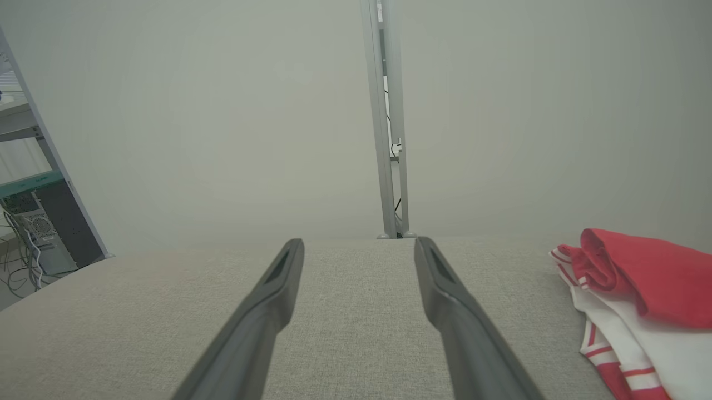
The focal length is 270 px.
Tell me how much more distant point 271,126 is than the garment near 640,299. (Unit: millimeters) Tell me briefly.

The gap is 490 mm.

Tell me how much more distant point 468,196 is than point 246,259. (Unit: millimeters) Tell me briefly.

The gap is 239 mm.

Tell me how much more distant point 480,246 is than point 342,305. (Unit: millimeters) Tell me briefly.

The gap is 101 mm.

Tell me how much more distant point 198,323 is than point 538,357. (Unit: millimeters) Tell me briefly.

The gap is 89 mm.

